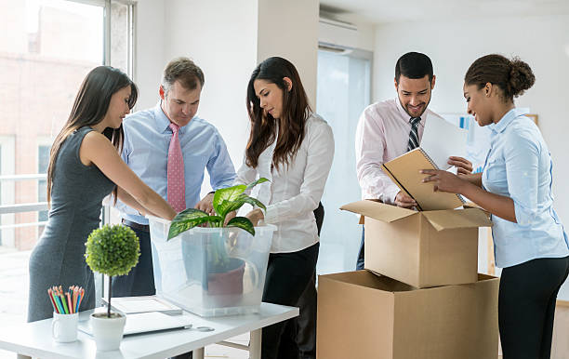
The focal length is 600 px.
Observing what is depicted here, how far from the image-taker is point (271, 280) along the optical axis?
2.08 m

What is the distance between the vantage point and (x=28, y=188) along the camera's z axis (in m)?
3.30

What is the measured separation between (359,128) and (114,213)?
5.55ft

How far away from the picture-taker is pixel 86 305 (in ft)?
6.08

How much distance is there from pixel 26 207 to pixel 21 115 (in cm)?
50

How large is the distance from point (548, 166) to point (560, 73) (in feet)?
11.6

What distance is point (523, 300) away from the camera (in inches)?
71.7

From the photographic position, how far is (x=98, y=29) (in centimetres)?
346

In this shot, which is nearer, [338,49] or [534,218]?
[534,218]

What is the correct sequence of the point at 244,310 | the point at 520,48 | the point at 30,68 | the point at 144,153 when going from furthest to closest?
1. the point at 520,48
2. the point at 30,68
3. the point at 144,153
4. the point at 244,310

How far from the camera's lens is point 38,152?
132 inches

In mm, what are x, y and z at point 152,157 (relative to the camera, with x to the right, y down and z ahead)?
(-546, -90, 2465)

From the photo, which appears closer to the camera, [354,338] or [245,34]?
[354,338]

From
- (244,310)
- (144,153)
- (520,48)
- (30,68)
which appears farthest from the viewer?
(520,48)

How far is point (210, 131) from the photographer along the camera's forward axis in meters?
2.64

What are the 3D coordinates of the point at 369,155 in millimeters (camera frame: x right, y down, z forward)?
(354, -99, 2492)

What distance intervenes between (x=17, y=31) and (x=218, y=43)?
1.09m

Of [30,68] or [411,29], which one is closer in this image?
[30,68]

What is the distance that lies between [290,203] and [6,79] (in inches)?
76.9

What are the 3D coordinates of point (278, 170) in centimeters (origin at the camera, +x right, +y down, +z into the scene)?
(-2, -3, 218)

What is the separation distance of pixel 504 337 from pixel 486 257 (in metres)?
3.58

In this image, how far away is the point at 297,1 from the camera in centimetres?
361

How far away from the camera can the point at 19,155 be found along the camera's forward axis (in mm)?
3285
